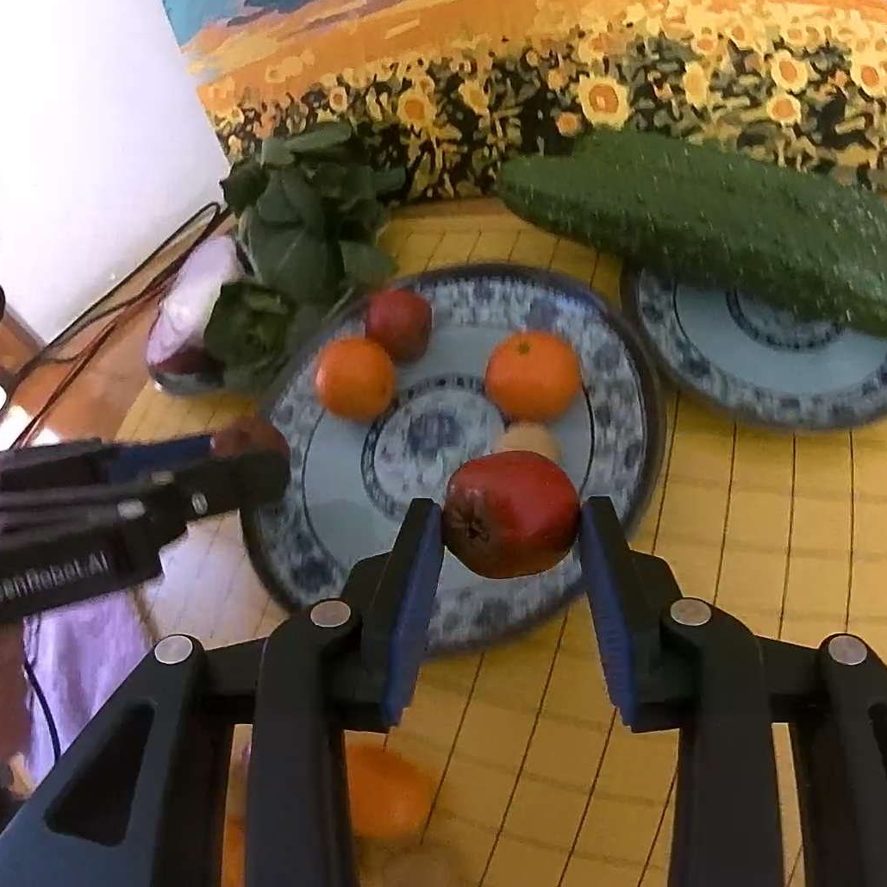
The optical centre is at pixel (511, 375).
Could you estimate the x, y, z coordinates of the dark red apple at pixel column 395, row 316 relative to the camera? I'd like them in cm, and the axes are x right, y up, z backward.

[-5.1, 2.5, -22.1]

